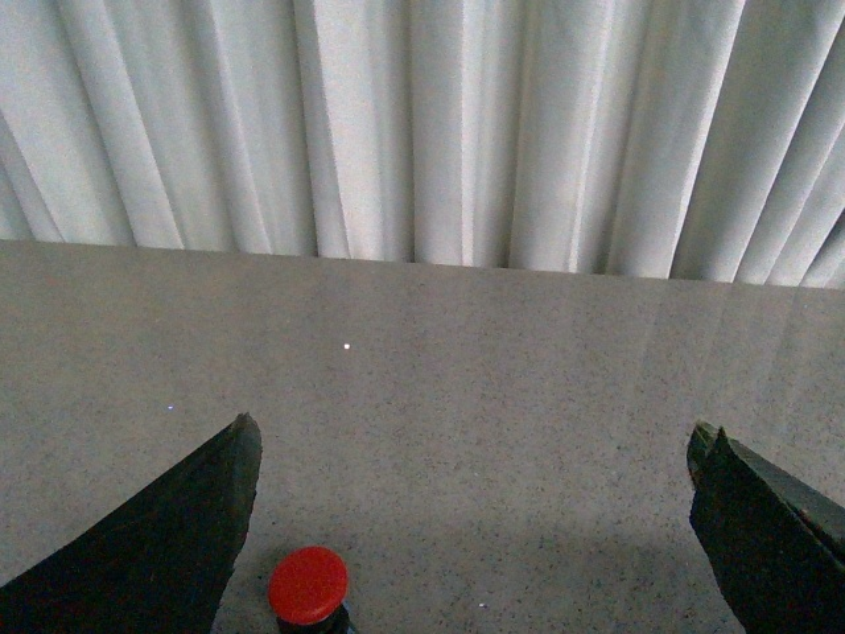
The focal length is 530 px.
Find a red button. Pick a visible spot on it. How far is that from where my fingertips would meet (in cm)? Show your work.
Where the fingertips would meet: pixel (468, 435), depth ≈ 10.2 cm
Red button: pixel (308, 587), depth ≈ 25.1 cm
Forward = object depth - fingertip depth = 25.1 - 10.2 = 14.9 cm
Right of the fingertips ≈ -6.3 cm
Down from the fingertips ≈ 10.4 cm
Distance = √(forward² + right² + down²) = √(14.9² + (-6.3)² + 10.4²) = 19.2 cm
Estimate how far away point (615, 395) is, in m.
0.488
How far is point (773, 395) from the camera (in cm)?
48.8
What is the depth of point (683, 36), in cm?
53.1
